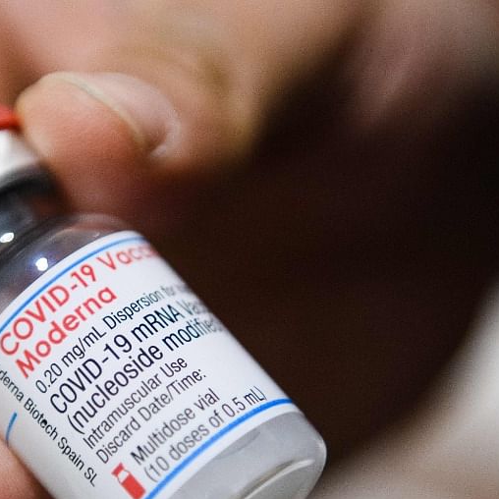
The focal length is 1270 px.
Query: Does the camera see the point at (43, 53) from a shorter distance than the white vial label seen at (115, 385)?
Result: No
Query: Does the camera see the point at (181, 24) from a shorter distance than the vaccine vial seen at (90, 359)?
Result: No
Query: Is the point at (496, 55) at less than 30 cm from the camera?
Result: Yes
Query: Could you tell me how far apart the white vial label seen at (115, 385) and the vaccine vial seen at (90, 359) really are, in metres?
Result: Roughly 0.003 m
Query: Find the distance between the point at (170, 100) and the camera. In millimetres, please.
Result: Roughly 135 mm
